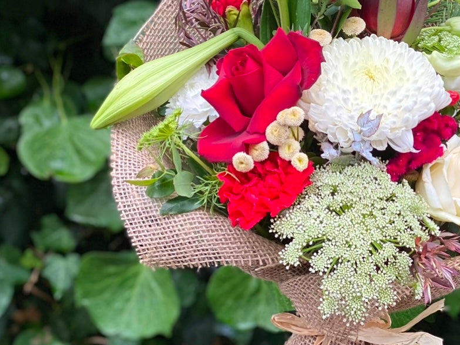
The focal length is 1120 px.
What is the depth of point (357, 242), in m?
0.77
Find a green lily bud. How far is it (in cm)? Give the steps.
Position in the image: (159, 80)
Opposite edges: (91, 122), (242, 29)
Span in the image = √((242 − 91)² + (122 − 29)²) = 177 px
Real span ≈ 13.0 cm
Depth = focal length × real span / span in the image = 1120 × 13.0 / 177 = 82.3 cm
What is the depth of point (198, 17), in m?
0.86
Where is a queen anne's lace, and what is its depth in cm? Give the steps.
Position in the image: (356, 236)
Opposite edges: (353, 165), (357, 322)
Span in the image = √((357 − 353)² + (322 − 165)²) = 157 px
Real span ≈ 11.0 cm
Depth = focal length × real span / span in the image = 1120 × 11.0 / 157 = 78.5 cm
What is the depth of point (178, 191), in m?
0.82
